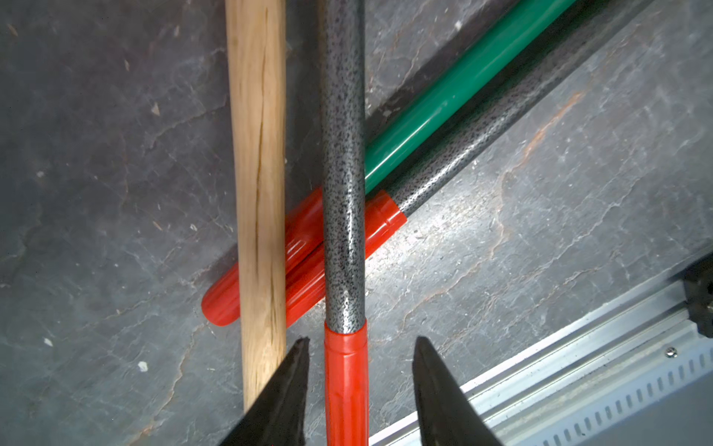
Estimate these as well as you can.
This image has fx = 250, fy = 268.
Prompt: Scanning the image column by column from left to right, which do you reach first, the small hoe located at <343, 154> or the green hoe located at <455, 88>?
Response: the small hoe

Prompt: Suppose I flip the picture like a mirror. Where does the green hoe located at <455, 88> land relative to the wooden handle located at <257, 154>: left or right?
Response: left

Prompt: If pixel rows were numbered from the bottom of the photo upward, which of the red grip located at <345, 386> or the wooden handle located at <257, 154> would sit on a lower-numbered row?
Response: the red grip

